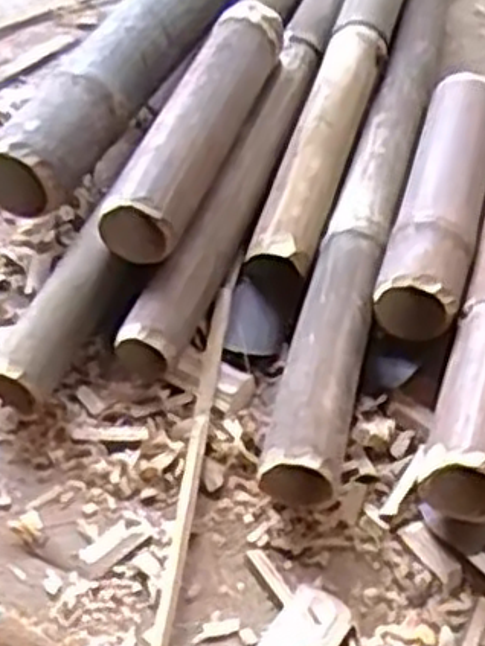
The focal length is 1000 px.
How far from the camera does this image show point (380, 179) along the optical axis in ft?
2.42

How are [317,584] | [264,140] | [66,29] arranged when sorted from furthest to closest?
1. [66,29]
2. [264,140]
3. [317,584]

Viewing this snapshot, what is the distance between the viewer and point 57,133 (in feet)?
2.37

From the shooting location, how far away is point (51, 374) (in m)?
0.66

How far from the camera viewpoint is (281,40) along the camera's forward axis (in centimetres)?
81.6

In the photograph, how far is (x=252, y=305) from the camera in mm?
709

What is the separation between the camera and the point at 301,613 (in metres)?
0.57

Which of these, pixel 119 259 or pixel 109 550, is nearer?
pixel 109 550

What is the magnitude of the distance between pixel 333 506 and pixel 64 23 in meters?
0.56

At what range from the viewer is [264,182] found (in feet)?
2.50

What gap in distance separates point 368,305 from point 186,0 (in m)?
0.34

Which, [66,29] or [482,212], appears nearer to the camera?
[482,212]

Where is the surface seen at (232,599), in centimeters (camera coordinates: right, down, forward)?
(-0.6, 16.3, 58.4)

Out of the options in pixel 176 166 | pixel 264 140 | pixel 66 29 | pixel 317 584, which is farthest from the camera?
pixel 66 29

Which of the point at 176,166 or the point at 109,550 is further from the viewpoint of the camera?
the point at 176,166

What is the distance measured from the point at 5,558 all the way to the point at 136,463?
99mm

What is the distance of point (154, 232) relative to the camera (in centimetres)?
68.0

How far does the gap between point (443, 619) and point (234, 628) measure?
12.1 cm

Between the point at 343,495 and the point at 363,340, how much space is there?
0.351ft

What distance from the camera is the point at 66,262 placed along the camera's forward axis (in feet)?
2.28

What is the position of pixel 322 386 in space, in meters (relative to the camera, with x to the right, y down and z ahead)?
(0.049, 0.039, 0.610)

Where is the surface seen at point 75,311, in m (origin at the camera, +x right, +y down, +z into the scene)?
(-0.113, -0.007, 0.684)

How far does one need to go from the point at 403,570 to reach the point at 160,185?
29.3 cm
